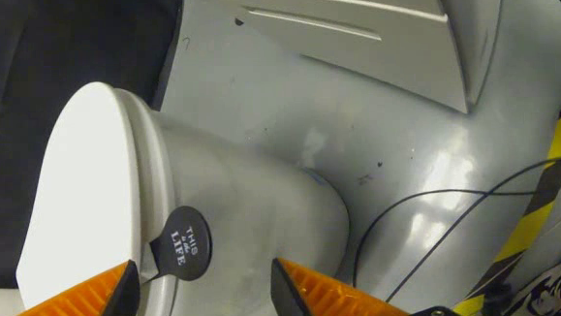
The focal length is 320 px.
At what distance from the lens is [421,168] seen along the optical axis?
0.492 m

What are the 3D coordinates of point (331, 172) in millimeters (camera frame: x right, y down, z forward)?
(96, 30, 585)

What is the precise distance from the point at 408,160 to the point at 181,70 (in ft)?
2.227

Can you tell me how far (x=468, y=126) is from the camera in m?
0.448

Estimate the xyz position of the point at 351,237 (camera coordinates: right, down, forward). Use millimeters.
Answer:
(132, 162, 551)

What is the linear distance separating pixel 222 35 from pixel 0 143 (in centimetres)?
73.8

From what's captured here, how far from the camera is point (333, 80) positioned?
1.942 feet

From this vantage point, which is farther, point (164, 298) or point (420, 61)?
point (420, 61)

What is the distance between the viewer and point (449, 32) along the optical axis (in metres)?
0.190

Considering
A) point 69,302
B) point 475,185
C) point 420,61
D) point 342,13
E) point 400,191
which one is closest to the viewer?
point 69,302

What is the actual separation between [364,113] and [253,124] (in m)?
0.253

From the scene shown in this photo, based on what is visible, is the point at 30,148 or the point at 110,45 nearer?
the point at 30,148

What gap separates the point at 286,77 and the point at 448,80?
0.400m

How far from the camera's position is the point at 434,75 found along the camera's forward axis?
313 mm

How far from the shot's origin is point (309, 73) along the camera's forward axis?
620 millimetres

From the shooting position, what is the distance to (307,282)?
0.127 metres

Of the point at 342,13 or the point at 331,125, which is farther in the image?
the point at 331,125

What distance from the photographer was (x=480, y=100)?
437mm

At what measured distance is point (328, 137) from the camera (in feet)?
1.944

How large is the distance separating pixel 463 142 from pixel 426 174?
0.087 meters

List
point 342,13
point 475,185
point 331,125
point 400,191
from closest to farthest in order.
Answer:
point 342,13 < point 475,185 < point 400,191 < point 331,125

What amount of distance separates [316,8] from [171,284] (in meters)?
0.285

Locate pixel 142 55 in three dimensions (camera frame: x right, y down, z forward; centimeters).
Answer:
(-44.4, -38.8, 92.5)
